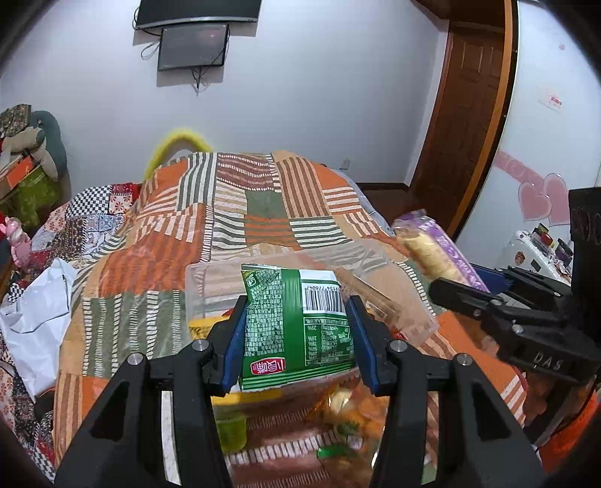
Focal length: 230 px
Q1. Determine whether pixel (208, 345) is positioned at a distance of less than 4 centimetres from the camera.
A1. no

Q2. Find a green snack packet and give the pixel. Not visible? Then just say n/a.
A2. (297, 323)

Q3. Which is closer to the camera if you compare pixel (380, 140) and pixel (303, 309)? Answer in a sentence.
A3. When pixel (380, 140) and pixel (303, 309) are compared by distance to the camera, the closer is pixel (303, 309).

